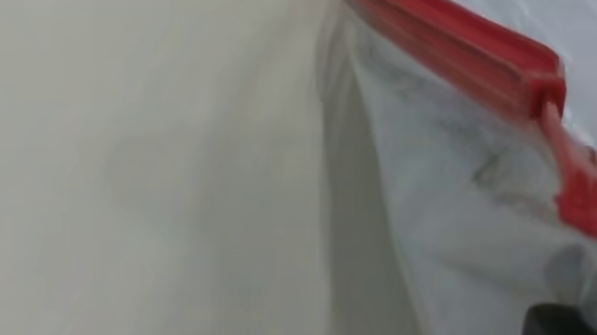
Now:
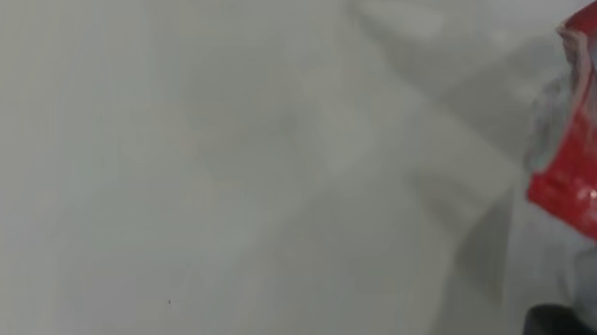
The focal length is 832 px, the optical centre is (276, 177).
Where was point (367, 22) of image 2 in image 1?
out of view
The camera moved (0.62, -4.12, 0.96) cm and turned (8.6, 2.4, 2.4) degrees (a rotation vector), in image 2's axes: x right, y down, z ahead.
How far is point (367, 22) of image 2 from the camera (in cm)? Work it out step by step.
In image 1: out of view, so can't triangulate
Estimated depth ≈ 39.9 cm
